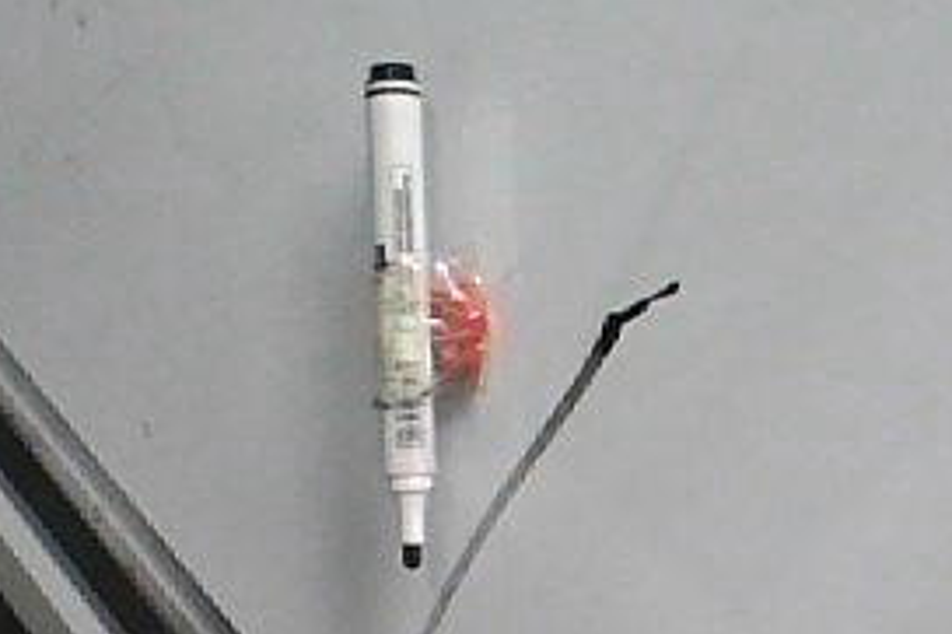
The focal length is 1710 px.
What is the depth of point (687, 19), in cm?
42.4
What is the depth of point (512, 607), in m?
0.474
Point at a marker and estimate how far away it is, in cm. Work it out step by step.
Position in the image: (393, 96)
Edges: (392, 64), (415, 564)
Size in pixels = sqrt((415 - 392)^2 + (564 - 64)^2) = 501 px
Physical size ≈ 13.6 cm
Depth = focal length * physical size / size in pixels = 1710 * 13.6 / 501 = 46.4 cm
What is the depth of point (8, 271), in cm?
62.2
